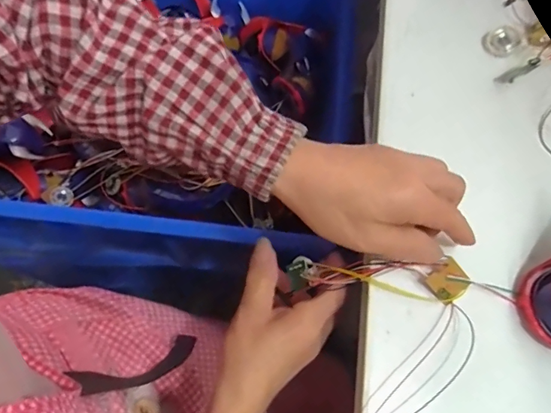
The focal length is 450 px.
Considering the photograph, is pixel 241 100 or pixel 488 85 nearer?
pixel 241 100

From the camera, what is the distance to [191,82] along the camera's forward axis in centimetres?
25.5

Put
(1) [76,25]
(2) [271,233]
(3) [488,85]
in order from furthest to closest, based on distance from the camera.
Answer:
(2) [271,233] → (3) [488,85] → (1) [76,25]

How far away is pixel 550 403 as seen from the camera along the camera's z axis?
298 millimetres

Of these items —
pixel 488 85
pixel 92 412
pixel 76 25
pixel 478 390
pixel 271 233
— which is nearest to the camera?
pixel 76 25

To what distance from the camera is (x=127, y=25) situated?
25.6cm

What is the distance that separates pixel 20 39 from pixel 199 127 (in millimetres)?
104

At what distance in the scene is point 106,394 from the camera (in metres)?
0.347

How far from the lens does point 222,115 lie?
25.3 cm

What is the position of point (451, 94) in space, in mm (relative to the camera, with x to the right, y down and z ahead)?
(148, -93, 374)

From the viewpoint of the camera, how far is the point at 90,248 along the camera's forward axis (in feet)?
2.201

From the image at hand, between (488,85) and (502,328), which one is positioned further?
(488,85)

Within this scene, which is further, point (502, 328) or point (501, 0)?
point (501, 0)

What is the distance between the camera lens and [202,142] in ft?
0.851

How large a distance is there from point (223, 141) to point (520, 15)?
12.21 inches

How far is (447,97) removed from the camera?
1.226ft

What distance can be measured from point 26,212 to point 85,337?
0.531 feet

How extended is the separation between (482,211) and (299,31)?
38.6 cm

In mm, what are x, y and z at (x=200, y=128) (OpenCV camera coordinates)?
(-44, -45, 259)

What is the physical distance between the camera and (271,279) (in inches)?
13.36

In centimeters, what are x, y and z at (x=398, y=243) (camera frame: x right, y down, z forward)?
(7.5, 2.2, 27.2)

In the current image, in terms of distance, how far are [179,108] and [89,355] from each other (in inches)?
9.17

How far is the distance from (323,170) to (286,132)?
0.032 m
